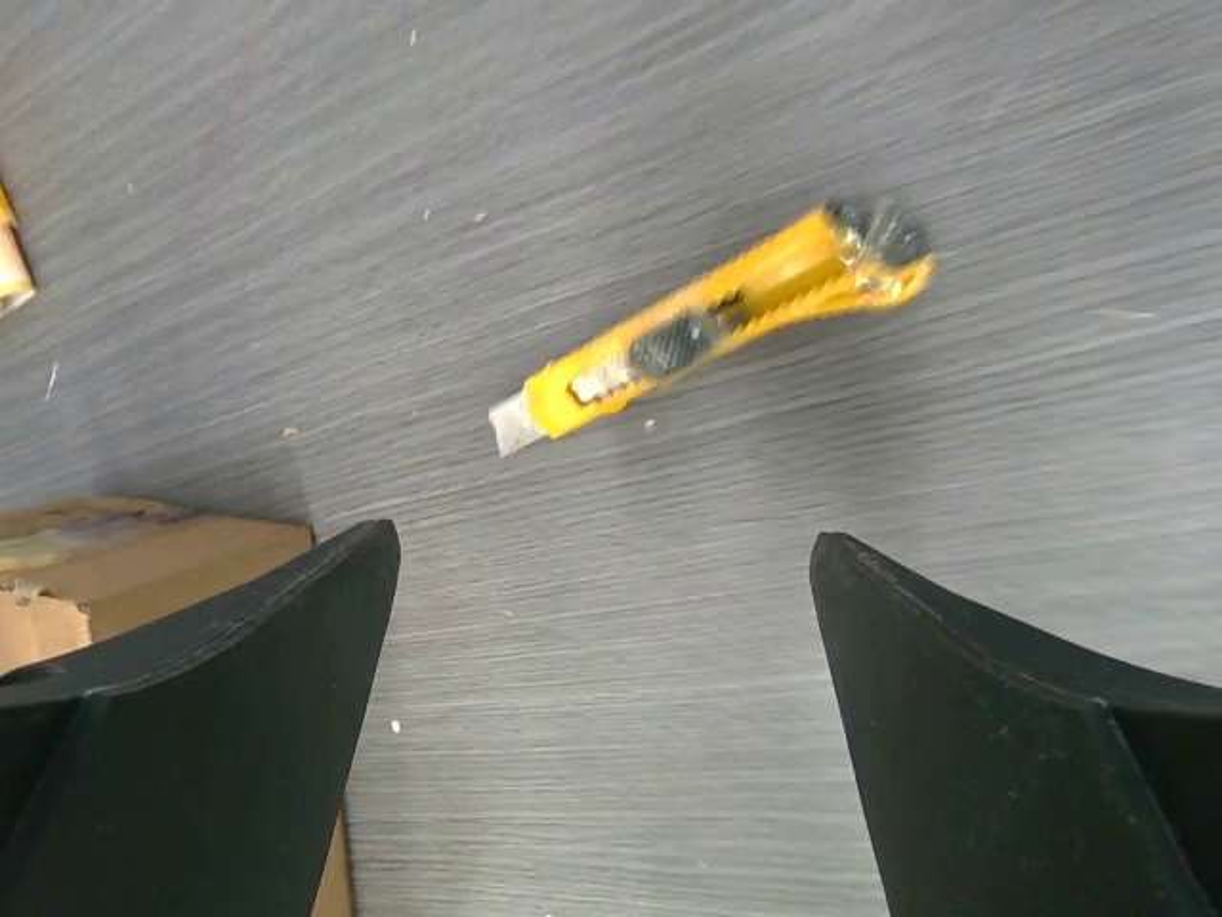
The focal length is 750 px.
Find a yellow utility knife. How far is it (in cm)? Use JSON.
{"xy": [854, 256], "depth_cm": 19.6}
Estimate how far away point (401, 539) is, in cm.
29.0
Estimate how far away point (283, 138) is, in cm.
27.8
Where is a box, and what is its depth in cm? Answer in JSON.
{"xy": [96, 568], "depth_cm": 24.2}
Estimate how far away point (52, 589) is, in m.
0.227
